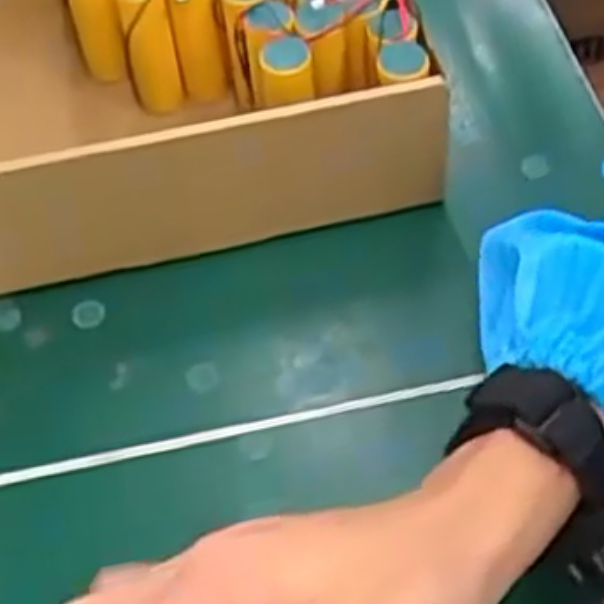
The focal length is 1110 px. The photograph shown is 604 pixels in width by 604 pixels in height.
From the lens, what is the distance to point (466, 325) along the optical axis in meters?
0.455

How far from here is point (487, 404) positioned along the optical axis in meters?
0.340

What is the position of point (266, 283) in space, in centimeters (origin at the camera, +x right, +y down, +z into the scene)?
(-1.5, -0.8, 48.4)

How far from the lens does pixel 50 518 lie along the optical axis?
427 millimetres

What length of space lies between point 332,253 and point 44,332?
0.126 m

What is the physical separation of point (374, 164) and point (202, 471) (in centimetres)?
14.3

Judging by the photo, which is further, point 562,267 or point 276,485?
point 276,485

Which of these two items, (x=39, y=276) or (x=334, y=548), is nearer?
(x=334, y=548)

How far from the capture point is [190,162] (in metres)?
0.441

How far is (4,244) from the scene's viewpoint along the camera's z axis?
17.90 inches

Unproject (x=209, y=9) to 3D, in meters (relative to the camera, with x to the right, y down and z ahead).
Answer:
(-0.042, -0.133, 0.500)

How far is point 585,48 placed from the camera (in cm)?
90.0

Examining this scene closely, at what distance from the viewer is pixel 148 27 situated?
0.502 meters

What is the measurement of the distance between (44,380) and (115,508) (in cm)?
6.3

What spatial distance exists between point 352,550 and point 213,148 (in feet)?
0.630

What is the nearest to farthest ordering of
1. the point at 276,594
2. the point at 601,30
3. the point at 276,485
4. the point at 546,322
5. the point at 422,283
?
the point at 276,594 → the point at 546,322 → the point at 276,485 → the point at 422,283 → the point at 601,30

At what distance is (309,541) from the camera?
0.305 metres

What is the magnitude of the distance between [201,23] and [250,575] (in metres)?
0.288

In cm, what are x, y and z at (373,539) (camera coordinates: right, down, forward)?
(2.0, 6.4, 30.5)

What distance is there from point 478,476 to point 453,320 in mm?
142

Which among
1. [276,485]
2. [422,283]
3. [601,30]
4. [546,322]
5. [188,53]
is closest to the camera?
[546,322]

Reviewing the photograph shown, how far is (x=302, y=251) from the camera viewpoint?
0.491 meters

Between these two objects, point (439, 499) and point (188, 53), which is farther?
point (188, 53)
